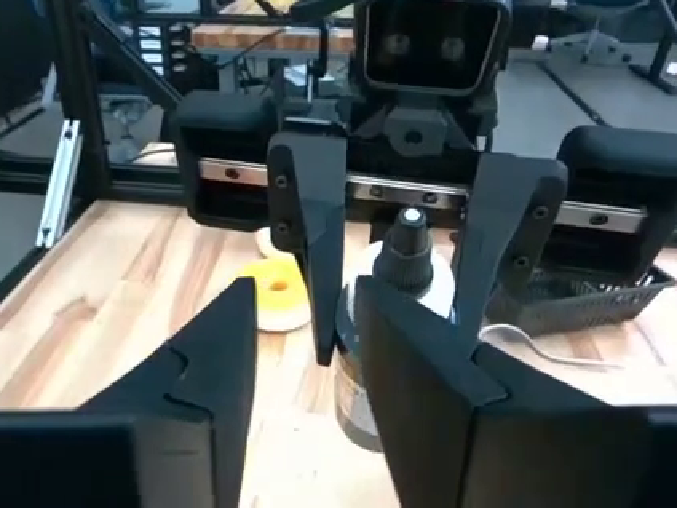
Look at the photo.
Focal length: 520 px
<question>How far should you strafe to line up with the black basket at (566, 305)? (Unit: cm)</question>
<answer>right by 23.5 cm</answer>
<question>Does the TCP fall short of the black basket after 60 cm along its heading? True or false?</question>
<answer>false</answer>
